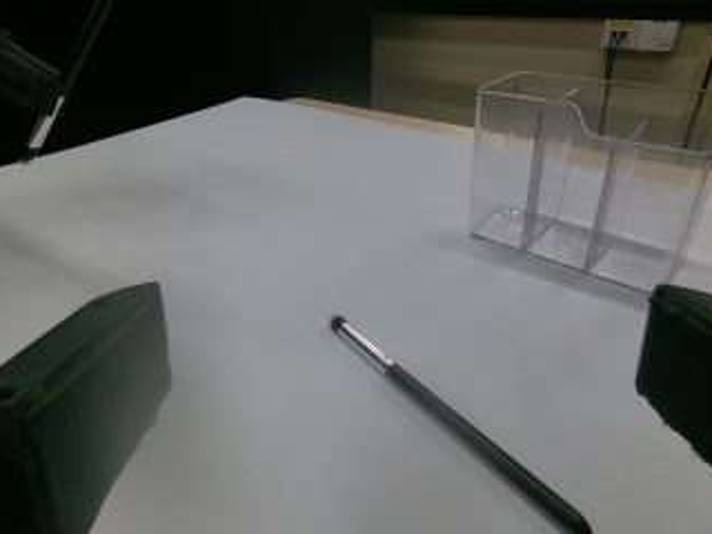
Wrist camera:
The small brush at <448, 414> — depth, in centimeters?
Approximately 20.7 centimeters
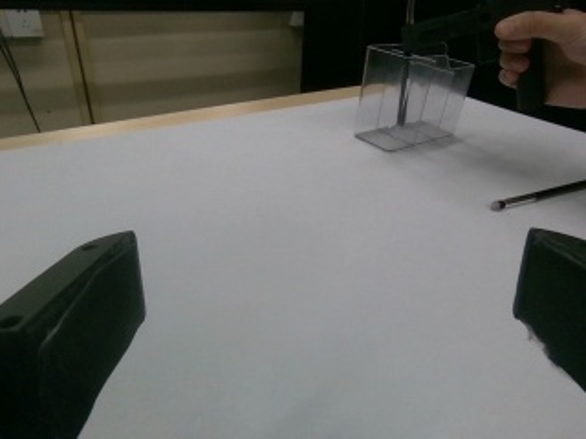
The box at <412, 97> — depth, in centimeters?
Approximately 41.4 centimeters
